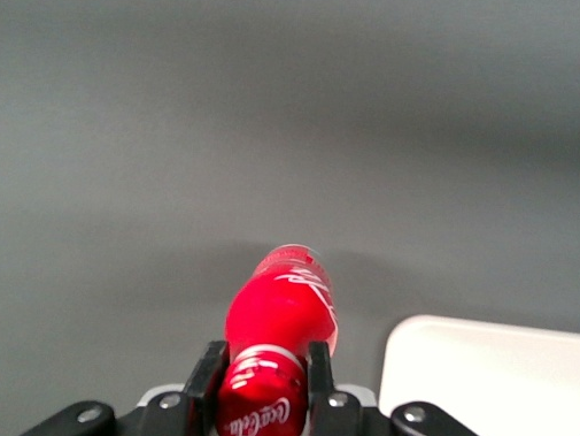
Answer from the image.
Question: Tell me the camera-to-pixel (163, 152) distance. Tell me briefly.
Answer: Pixel (163, 152) sits 14.4 inches from the camera.

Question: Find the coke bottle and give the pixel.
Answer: (273, 339)

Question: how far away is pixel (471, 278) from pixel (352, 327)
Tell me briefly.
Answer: Between pixel (352, 327) and pixel (471, 278), the distance is 4.2 inches.

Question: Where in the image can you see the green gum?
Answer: I can't tell, because I don't see any green gum.

